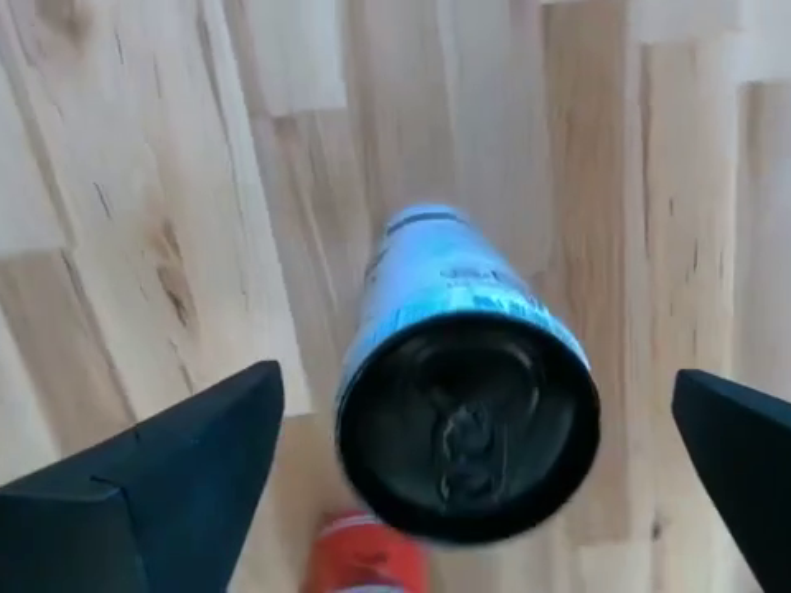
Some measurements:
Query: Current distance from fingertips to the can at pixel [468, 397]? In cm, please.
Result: 0.5 centimeters
